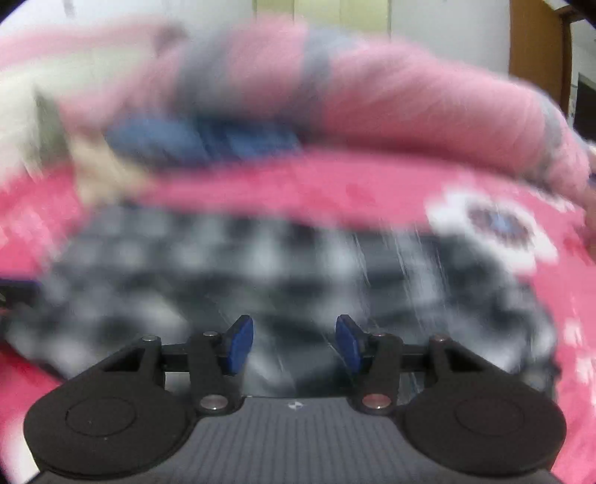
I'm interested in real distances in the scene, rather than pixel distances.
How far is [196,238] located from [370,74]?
1.472 feet

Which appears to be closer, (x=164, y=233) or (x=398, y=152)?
(x=164, y=233)

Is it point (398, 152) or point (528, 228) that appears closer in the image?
point (528, 228)

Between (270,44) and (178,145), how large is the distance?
29.0cm

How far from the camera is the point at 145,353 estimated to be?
7.5 cm

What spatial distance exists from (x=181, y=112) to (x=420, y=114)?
512 mm

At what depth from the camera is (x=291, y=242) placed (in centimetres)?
25.5

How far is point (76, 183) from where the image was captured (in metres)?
0.453

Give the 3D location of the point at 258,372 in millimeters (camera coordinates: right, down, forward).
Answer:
(-23, 71, 160)

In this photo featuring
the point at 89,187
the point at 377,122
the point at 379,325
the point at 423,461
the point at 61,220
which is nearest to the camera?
the point at 423,461

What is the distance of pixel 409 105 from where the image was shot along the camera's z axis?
1.499ft

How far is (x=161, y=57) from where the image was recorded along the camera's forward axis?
0.463 metres

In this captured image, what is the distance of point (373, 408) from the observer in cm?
5.4

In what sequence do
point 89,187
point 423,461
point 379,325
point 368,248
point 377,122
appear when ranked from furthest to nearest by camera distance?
1. point 377,122
2. point 89,187
3. point 368,248
4. point 379,325
5. point 423,461

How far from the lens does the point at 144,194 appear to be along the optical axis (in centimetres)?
41.5

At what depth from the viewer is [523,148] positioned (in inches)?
17.83

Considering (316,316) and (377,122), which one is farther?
(377,122)

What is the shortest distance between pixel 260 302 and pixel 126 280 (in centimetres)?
12.5

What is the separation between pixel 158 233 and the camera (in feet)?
0.870

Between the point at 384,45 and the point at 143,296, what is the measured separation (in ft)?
2.012

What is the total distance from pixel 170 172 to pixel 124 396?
1.506ft

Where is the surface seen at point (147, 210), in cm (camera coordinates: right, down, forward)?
(-18.0, -5.6, 29.9)

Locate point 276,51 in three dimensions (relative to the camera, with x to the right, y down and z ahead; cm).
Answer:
(-4.0, -41.8, 45.5)
